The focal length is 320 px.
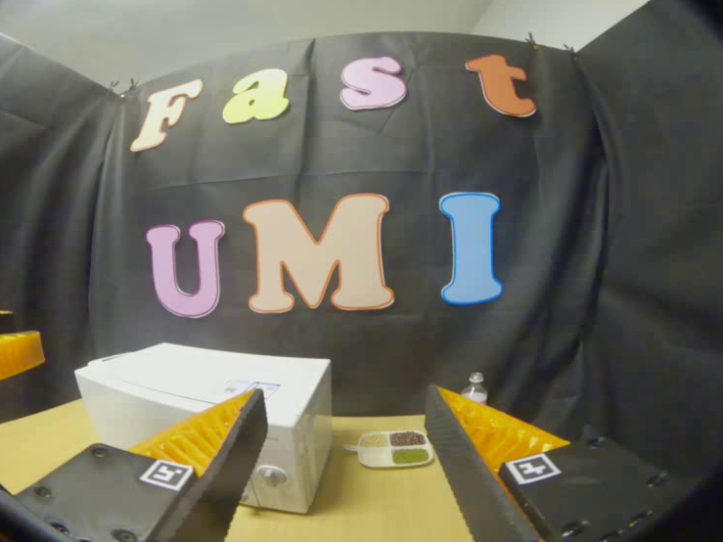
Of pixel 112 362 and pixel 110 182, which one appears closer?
pixel 112 362

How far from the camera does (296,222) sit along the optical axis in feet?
2.600

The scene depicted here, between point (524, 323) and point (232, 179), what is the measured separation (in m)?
0.936

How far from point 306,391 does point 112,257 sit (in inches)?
36.15

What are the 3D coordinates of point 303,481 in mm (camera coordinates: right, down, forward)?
(-83, 373, 378)

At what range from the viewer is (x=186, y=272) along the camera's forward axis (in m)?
0.828

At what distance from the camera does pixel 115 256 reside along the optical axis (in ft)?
2.785

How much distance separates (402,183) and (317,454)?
71.8cm

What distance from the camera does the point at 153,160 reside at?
2.735 ft

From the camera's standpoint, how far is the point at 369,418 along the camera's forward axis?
0.792m

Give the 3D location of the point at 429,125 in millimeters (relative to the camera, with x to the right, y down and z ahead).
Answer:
(191, -443, 752)

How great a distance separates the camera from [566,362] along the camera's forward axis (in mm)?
773

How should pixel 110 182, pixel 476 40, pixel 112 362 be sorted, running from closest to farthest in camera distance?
pixel 112 362 < pixel 476 40 < pixel 110 182

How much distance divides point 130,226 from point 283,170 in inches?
23.14

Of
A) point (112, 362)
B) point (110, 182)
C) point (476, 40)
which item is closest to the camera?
point (112, 362)

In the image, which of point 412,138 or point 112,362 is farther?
point 412,138

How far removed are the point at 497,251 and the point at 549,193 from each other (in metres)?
0.247

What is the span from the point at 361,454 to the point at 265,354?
0.402m

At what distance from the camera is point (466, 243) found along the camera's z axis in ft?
2.508

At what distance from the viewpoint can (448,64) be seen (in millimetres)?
738

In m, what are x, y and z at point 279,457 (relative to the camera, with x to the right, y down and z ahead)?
(-0.109, 0.295, 0.353)

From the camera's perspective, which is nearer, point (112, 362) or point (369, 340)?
point (112, 362)

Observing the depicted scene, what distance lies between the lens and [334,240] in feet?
2.581
